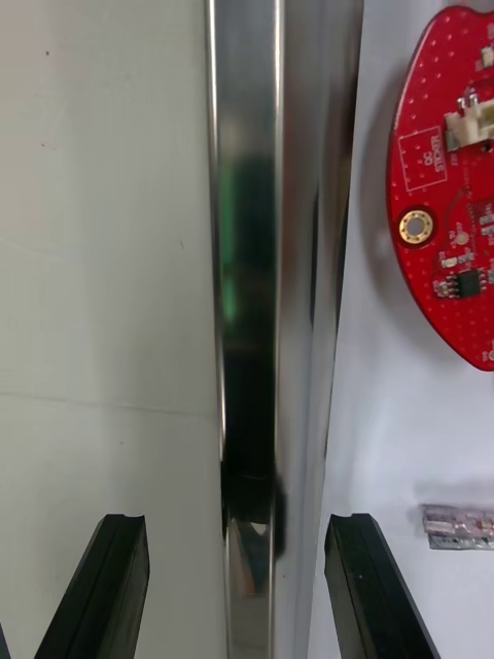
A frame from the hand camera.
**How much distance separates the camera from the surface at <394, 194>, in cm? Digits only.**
7.2

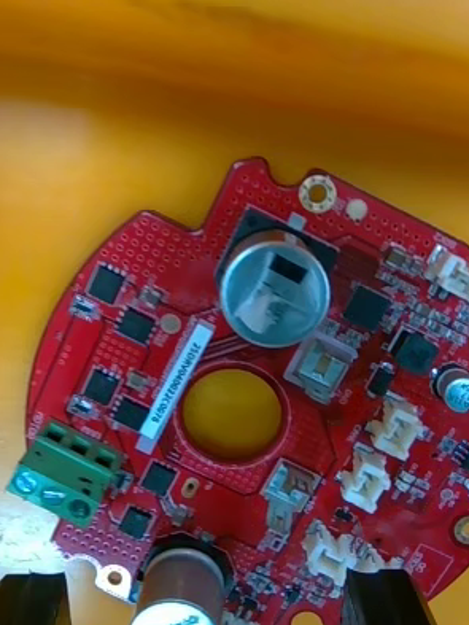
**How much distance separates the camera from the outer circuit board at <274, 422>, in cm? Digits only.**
11.9

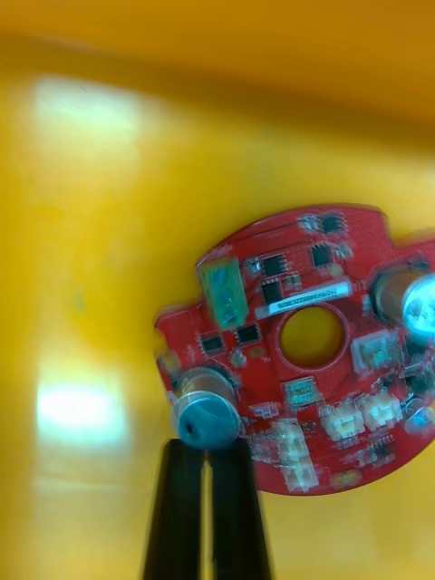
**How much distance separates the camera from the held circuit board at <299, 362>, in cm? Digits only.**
11.1

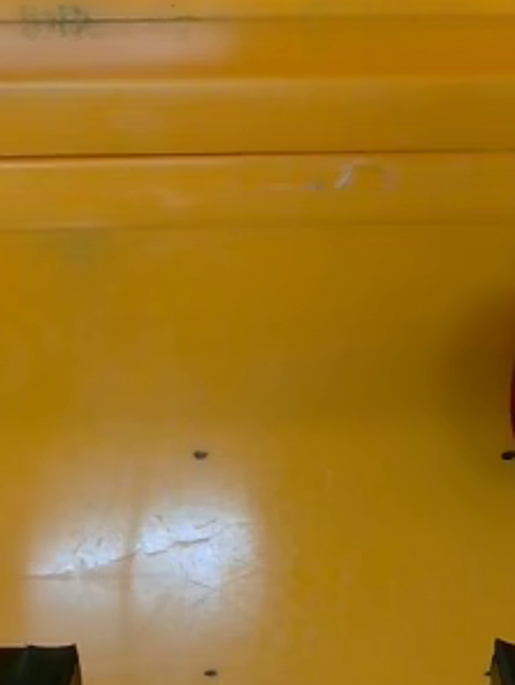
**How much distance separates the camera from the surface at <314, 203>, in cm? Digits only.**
18.2

